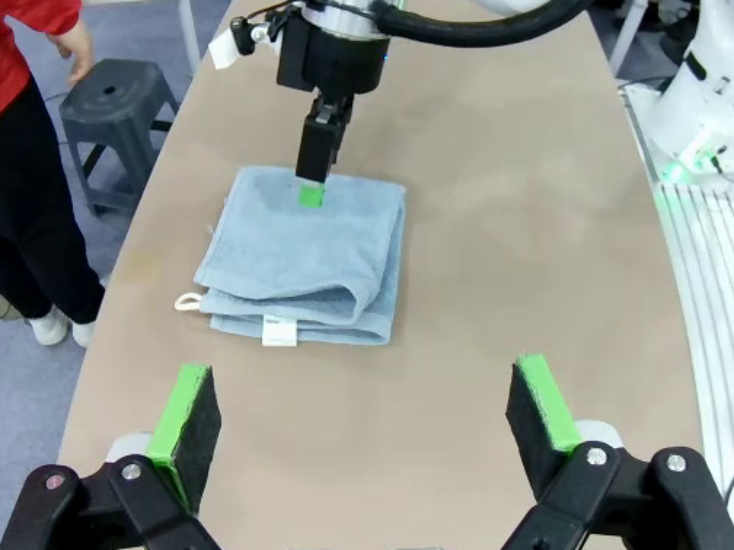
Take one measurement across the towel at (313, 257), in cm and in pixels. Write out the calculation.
Real span ≈ 19.1 cm
Edge pixels: (210, 245), (400, 268)
Span in pixels = √((400 - 210)² + (268 - 245)²) = 191 px
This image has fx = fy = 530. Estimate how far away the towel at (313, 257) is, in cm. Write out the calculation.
Distance from the camera = focal length × real span / span in pixels = 530 × 19.1 / 191 = 53.0 cm
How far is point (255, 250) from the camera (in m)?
0.52
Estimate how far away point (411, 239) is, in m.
0.54
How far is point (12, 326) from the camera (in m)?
1.36
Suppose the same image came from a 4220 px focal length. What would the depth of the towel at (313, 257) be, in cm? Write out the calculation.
Distance from the camera = focal length × real span / span in pixels = 4220 × 19.1 / 191 = 422.0 cm
